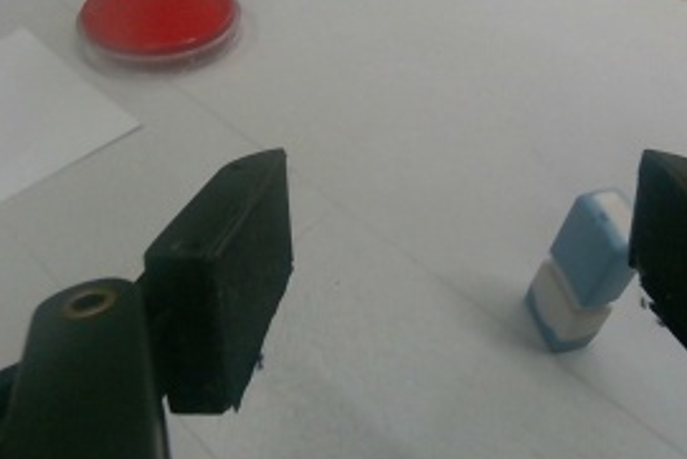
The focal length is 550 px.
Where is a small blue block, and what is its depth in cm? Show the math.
Pixel: (589, 247)
Edge pixels: (589, 194), (593, 305)
Size in pixels = √((593 - 589)² + (305 - 194)²) = 111 px
True size ≈ 3.4 cm
Depth = focal length × true size / size in pixels = 550 × 3.4 / 111 = 16.8 cm
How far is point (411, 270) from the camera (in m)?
0.207
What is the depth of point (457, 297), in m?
0.200
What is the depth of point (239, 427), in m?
0.163
